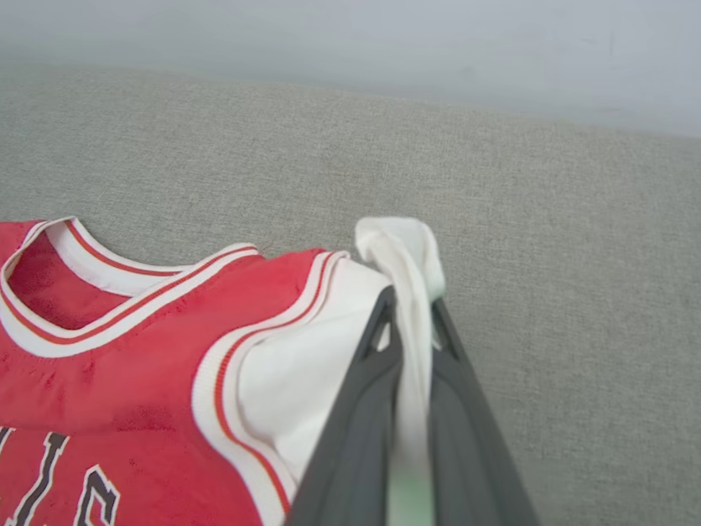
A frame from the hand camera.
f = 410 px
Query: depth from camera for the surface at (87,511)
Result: About 193 mm
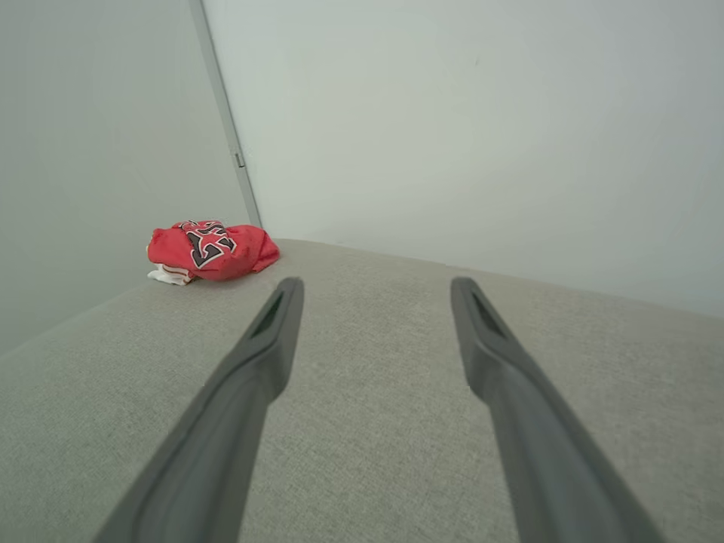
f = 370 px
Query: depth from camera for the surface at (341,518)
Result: About 207 mm
